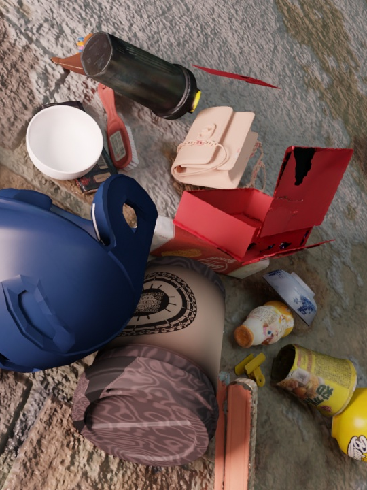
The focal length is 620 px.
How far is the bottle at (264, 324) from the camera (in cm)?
99.2
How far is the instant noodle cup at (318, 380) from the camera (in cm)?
99.5
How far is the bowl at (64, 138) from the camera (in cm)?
89.0
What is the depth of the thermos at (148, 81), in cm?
102.1
